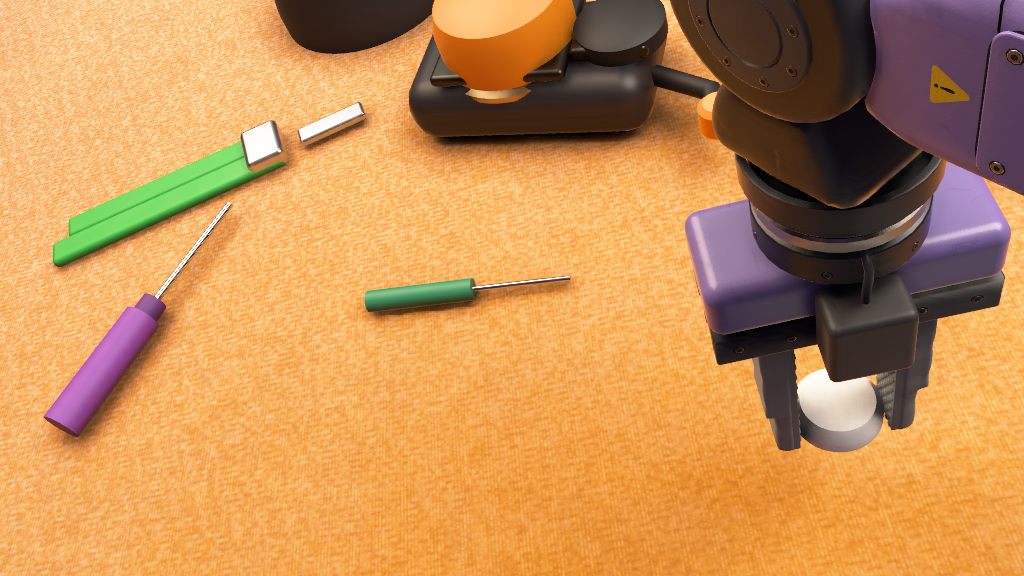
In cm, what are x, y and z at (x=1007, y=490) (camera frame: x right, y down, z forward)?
(26.0, 10.6, 49.4)

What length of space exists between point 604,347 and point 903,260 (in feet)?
0.976

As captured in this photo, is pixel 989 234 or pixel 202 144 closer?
pixel 989 234

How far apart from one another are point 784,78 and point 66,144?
2.787 ft

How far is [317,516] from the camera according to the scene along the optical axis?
1.957 feet

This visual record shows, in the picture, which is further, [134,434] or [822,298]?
[134,434]

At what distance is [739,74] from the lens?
0.275 metres

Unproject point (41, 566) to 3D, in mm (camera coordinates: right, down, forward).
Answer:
(-316, 187, 631)

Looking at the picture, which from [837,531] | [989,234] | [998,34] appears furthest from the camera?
[837,531]

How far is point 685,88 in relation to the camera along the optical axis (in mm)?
687

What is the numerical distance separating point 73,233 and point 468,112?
1.227 feet

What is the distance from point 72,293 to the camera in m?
0.791

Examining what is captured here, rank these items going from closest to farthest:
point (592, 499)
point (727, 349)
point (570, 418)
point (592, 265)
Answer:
point (727, 349) → point (592, 499) → point (570, 418) → point (592, 265)

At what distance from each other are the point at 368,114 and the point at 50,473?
384 millimetres

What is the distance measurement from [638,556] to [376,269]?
0.996 ft

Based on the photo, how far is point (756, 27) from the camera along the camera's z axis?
0.831ft

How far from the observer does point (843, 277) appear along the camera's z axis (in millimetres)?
333

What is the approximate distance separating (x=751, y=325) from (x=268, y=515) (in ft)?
1.224

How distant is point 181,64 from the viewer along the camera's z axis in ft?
3.152

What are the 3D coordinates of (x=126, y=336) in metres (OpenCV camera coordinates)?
(-0.290, 0.037, 0.708)

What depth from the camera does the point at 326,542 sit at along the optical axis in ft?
1.915

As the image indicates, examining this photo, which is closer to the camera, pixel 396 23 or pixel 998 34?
pixel 998 34

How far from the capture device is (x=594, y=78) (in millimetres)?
696
